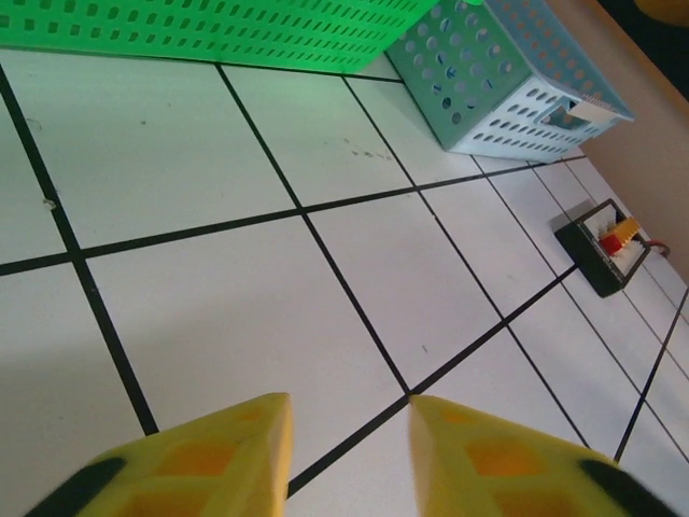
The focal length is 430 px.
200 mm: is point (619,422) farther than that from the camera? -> Yes
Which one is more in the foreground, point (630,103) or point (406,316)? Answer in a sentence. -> Of point (630,103) and point (406,316), the shallower in depth is point (406,316).
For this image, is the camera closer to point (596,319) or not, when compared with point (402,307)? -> No
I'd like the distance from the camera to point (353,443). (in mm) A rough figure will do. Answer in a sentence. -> The image puts point (353,443) at a depth of 161 mm.
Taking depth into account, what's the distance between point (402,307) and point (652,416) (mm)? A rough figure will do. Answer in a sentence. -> Going straight from point (402,307) to point (652,416) covers 226 mm.
